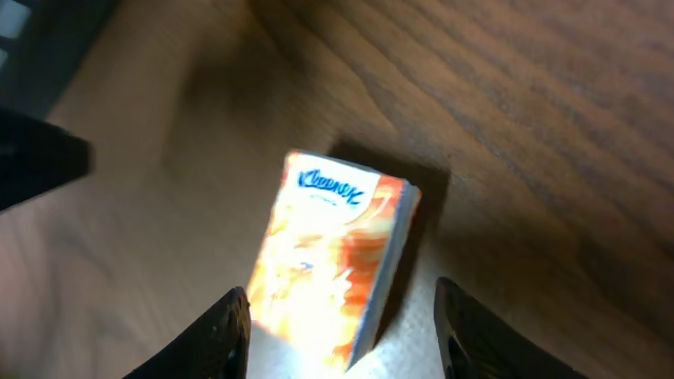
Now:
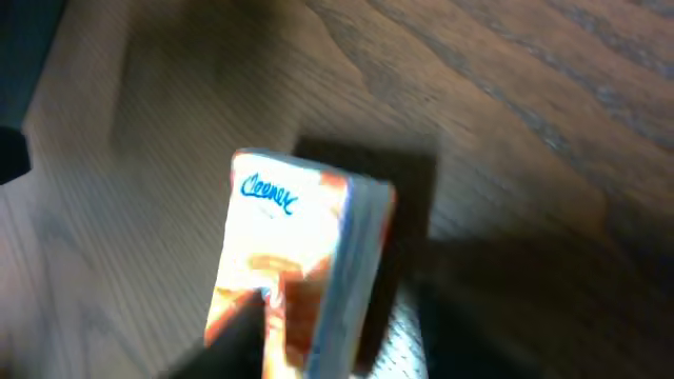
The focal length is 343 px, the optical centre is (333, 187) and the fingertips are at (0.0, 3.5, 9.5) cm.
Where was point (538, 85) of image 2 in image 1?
[534, 155]
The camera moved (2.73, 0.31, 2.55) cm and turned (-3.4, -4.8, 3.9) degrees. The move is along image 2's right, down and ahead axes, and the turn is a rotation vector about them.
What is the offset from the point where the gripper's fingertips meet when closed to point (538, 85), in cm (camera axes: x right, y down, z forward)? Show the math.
In image 1: (534, 155)
Lens distortion: small
With the camera's turn undone = (534, 155) rotated by (3.4, 4.8, -3.9) degrees = (573, 116)
Disparity in x = 573 - 538 = 35 px
Pixels from centre = 573 - 333 = 240 px
Depth = (focal length · move right - pixels from centre · move ahead) / disparity = (343 · 2.73 - 240 · 2.55) / 35 = (936.39 - 612) / 35 = 324.39 / 35 = 9.3 cm
Right of the camera = (x - centre x) · depth / focal length = (538 - 333) · 9.3 / 343 = 5.6 cm
Down from the camera = (y - centre y) · depth / focal length = (85 - 187) · 9.3 / 343 = -2.8 cm
Offset = (right, down, depth) - fingertips = (5.6, -2.8, 9.3) - (0.0, 3.5, 9.5) = (5.6, -6.3, -0.2) cm
Would closing now pinch that exact spot? no
